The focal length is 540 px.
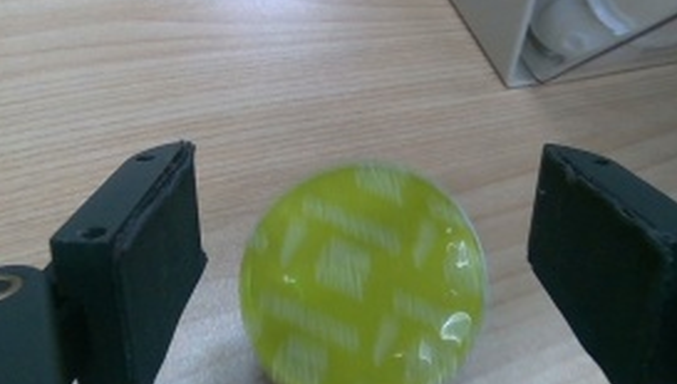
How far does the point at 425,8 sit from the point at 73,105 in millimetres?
139

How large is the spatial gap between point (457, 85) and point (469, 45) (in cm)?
2.3

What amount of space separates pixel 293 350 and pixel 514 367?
6.6 centimetres

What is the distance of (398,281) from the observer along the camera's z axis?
11.5cm

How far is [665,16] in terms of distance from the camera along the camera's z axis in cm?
14.2

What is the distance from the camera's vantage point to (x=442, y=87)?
0.197 metres

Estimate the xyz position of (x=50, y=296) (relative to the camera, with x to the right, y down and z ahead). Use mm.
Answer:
(-36, 13, 67)

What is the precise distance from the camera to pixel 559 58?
0.183 meters

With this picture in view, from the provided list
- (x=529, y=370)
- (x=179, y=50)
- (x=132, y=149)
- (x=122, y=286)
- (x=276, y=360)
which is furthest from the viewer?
(x=179, y=50)

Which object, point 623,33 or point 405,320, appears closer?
point 405,320

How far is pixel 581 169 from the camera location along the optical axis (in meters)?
0.093

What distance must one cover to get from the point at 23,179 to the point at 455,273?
129 mm

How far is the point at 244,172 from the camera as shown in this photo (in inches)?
6.63

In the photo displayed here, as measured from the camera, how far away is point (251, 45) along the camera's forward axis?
19.9 centimetres

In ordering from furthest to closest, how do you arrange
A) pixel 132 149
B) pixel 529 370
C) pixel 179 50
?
pixel 179 50 → pixel 132 149 → pixel 529 370

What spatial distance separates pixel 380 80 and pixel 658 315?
138 mm

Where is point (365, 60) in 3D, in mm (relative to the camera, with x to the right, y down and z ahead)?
(10, -49, 201)

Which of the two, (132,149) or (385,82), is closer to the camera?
(132,149)

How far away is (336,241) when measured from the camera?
0.114 metres

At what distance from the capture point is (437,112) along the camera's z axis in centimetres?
19.0

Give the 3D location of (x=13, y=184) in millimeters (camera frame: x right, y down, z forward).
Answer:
(-97, -2, 158)

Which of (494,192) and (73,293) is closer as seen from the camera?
(73,293)
